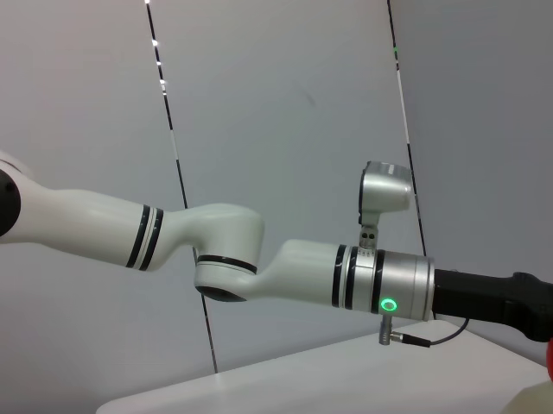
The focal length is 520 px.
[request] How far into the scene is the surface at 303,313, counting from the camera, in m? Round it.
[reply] About 0.91 m
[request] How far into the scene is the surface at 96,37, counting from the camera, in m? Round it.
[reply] About 0.81 m
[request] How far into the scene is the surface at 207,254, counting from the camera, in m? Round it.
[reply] About 0.49 m
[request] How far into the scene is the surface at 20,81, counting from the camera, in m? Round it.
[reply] About 0.79 m
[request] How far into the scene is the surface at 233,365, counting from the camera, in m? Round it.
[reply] About 0.89 m
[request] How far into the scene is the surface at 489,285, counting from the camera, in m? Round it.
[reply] About 0.46 m
